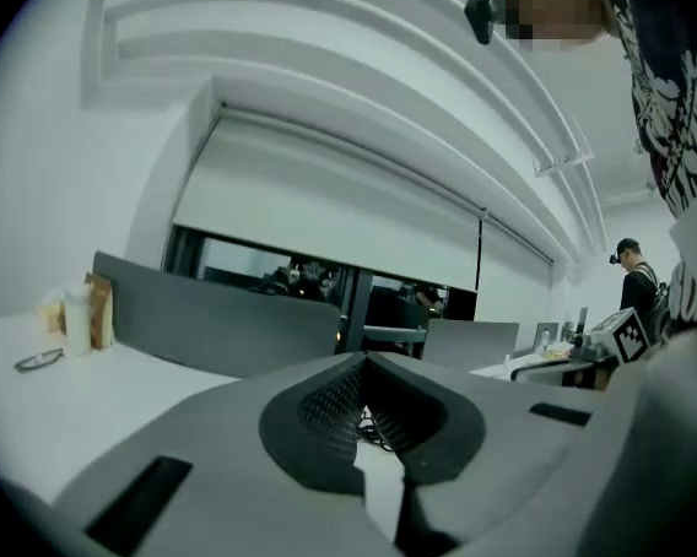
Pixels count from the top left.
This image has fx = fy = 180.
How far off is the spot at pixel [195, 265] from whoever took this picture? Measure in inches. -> 31.3 inches
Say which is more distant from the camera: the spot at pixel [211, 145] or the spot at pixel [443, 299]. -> the spot at pixel [443, 299]
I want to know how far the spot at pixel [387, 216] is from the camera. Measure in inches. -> 35.0 inches
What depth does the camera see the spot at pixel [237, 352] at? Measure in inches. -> 17.6 inches
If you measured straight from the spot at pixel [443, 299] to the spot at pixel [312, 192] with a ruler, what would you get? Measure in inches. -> 39.2 inches
